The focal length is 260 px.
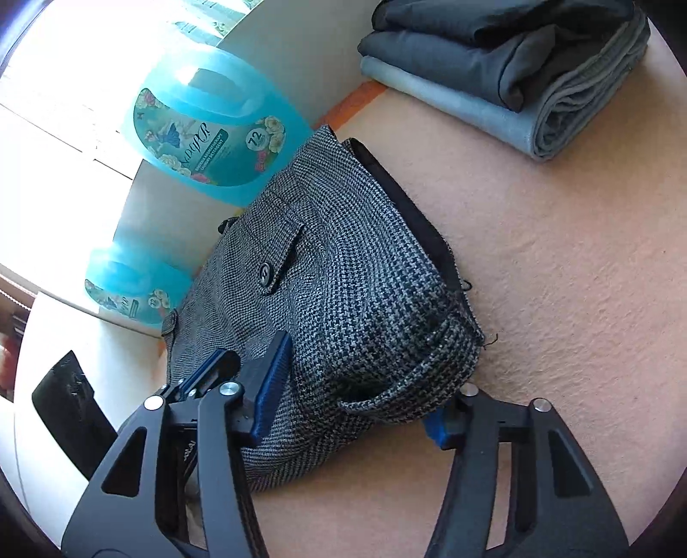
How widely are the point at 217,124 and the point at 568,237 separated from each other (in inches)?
11.98

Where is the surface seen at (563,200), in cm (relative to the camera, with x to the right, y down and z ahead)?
(10.5, -3.4, 9.1)

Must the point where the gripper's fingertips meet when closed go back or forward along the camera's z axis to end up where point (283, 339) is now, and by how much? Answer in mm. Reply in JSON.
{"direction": "back", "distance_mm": 21}

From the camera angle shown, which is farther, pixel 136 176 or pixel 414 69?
pixel 136 176

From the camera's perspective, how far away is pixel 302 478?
0.126m

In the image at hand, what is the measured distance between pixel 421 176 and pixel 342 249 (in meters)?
0.081

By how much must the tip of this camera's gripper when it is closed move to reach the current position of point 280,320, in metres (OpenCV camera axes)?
(-0.041, -0.005, 0.034)

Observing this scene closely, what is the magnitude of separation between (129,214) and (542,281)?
503 millimetres

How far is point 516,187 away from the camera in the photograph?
0.364ft

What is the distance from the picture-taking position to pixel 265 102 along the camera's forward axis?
23.5 centimetres

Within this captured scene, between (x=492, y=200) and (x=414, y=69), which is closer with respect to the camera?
(x=492, y=200)

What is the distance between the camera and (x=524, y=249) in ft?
0.328

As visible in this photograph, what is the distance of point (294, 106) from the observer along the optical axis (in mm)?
291

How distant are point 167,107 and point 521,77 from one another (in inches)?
11.58

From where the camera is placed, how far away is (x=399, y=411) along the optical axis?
0.236 ft

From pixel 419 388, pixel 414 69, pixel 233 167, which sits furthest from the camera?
pixel 233 167

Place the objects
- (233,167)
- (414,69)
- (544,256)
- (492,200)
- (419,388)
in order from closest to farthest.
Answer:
(419,388) < (544,256) < (492,200) < (414,69) < (233,167)

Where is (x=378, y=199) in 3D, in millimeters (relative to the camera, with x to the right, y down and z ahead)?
(16, -34, 121)

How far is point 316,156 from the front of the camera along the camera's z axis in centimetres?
17.9

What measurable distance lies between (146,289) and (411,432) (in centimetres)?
45.5

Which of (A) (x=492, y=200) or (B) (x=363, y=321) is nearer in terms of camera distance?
(B) (x=363, y=321)

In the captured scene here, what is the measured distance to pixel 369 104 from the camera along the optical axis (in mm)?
244

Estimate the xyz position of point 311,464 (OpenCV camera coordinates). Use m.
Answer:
(-0.018, 0.103, 0.113)

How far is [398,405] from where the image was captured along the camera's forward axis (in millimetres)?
71

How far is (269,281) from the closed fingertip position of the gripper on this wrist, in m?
0.084

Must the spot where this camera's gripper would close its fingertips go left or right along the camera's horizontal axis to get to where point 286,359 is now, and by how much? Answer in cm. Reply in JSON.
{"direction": "left", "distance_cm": 2.4}
